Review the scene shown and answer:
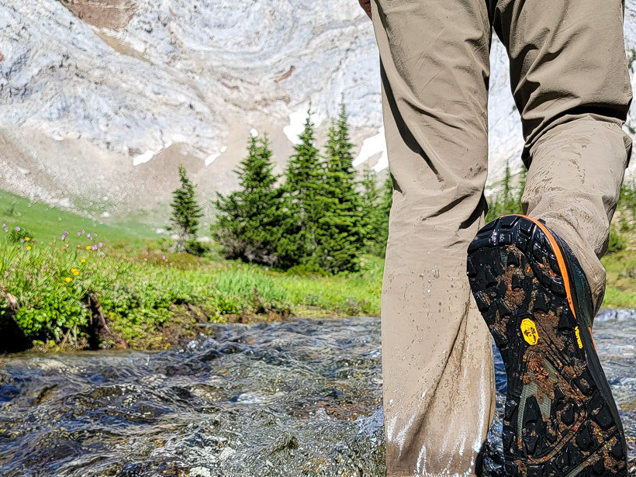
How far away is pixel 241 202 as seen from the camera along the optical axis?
25627 millimetres

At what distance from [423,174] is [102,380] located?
272 cm

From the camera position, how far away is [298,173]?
93.0 ft

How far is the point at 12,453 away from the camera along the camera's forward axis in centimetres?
226

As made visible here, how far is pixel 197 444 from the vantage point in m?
2.27

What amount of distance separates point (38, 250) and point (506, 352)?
5.85 metres

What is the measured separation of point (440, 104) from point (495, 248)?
644mm

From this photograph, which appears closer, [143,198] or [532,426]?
[532,426]

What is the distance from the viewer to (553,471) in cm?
128

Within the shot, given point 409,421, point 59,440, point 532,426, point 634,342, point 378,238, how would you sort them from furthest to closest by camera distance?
point 378,238 > point 634,342 > point 59,440 > point 409,421 > point 532,426

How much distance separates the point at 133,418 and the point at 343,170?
27.3 metres

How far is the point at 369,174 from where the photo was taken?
5184 cm

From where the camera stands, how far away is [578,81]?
1.72 meters

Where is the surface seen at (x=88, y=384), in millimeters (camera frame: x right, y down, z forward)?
(-1348, 856, 3577)

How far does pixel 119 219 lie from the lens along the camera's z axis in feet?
221

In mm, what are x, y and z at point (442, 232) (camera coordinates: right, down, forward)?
(373, -18, 1821)

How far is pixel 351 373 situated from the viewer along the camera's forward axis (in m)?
4.15

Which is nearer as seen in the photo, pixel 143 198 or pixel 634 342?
pixel 634 342

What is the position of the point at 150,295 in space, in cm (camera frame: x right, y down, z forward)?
(-190, 65, 692)

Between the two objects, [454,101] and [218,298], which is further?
[218,298]

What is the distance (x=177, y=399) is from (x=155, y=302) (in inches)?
156

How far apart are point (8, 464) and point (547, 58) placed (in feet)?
7.24

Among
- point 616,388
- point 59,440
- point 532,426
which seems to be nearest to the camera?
point 532,426
